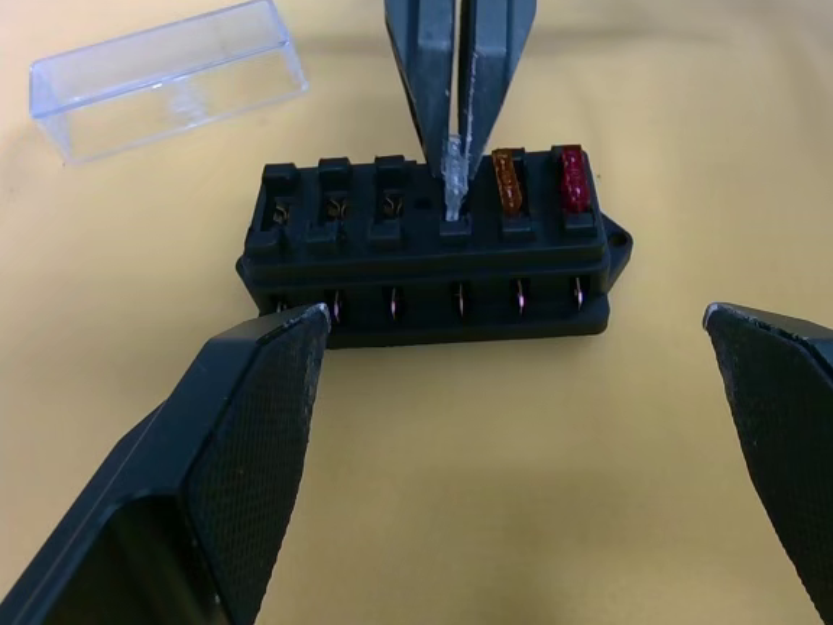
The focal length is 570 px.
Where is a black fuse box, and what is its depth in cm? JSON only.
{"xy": [355, 237], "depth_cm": 14.1}
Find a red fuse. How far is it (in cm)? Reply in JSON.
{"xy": [573, 187], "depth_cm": 13.7}
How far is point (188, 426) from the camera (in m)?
0.06
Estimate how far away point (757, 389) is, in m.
0.09
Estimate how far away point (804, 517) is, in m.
0.07
